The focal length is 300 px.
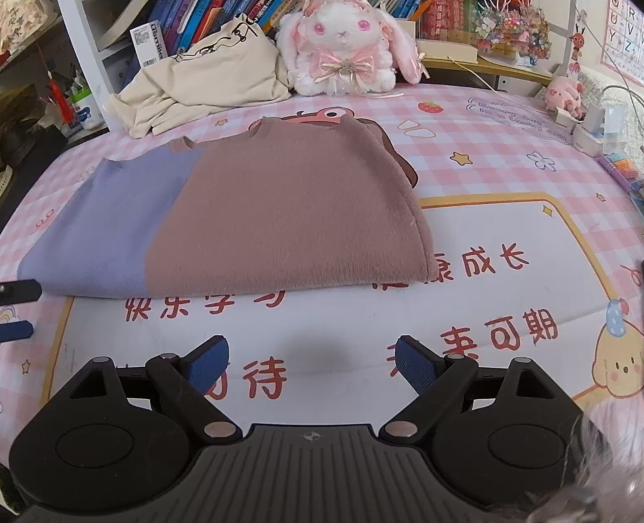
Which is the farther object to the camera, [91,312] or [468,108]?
[468,108]

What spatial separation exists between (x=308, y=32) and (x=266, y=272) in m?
0.368

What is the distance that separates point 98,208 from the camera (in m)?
0.273

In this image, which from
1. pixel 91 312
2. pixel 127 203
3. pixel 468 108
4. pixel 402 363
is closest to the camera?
pixel 402 363

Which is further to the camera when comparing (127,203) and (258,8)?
(258,8)

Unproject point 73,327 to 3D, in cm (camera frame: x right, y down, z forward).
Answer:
(-22.3, 5.8, 20.6)

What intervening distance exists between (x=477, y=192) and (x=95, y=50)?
65.1 cm

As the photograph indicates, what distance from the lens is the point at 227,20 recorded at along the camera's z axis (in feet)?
1.364

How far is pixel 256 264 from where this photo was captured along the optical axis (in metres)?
0.201

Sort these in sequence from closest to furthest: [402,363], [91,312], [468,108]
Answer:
1. [402,363]
2. [91,312]
3. [468,108]

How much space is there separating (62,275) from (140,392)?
22.9 centimetres

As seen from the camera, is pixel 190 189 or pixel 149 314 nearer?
pixel 149 314

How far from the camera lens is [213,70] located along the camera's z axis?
0.416 meters

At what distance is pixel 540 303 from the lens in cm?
19.1

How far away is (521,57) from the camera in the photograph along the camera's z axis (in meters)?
0.435

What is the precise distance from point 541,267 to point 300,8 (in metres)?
0.546

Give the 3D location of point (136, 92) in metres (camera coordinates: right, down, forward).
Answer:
(-0.320, -0.299, 0.408)

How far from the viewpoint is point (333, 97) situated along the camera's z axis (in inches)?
16.60

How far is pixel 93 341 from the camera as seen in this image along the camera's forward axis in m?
0.198

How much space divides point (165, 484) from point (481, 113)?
0.508 metres

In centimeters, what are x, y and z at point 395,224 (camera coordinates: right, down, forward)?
(4.9, -2.5, 20.2)

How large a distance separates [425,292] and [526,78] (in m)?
0.571

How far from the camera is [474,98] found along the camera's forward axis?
0.420 m
